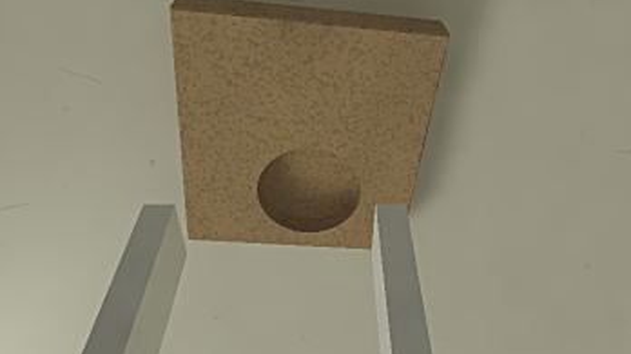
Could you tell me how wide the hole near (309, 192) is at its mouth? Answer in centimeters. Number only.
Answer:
3
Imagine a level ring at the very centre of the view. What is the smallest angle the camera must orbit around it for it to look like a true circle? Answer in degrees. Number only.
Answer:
34
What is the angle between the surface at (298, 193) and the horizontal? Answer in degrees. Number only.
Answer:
0
